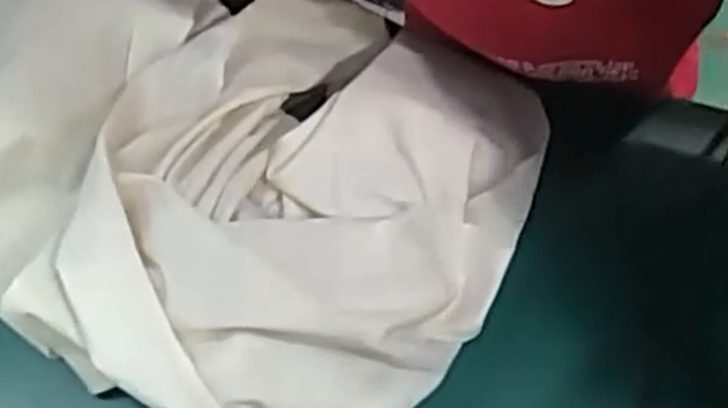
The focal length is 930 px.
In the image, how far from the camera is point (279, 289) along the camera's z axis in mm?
292

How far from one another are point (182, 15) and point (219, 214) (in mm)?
85

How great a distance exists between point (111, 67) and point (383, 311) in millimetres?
133

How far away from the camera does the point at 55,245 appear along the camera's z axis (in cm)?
30.1

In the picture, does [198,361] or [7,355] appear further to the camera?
[7,355]

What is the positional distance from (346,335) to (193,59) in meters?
0.114

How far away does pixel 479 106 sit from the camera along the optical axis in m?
0.356

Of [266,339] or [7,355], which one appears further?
[7,355]

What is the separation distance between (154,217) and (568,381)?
0.163 meters

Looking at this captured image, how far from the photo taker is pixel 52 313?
0.296 metres

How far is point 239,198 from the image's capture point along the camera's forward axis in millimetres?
307

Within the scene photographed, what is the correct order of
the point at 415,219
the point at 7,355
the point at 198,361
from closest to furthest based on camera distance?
the point at 198,361 < the point at 415,219 < the point at 7,355

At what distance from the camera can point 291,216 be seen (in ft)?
1.035

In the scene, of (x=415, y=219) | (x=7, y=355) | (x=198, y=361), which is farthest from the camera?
(x=7, y=355)

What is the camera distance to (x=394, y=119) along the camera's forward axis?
12.86 inches

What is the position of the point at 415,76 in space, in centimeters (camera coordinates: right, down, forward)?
(1.9, -4.7, 34.7)

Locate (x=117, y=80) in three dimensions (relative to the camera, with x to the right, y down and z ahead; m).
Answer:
(-0.089, -0.045, 0.333)

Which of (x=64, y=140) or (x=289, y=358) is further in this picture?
(x=64, y=140)

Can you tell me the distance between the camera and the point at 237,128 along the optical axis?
0.321 metres

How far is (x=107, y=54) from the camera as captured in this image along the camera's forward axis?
332 mm

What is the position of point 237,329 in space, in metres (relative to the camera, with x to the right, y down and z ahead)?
(-0.039, 0.039, 0.286)

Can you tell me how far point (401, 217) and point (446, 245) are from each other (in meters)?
0.022

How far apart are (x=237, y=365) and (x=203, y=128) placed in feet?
0.272
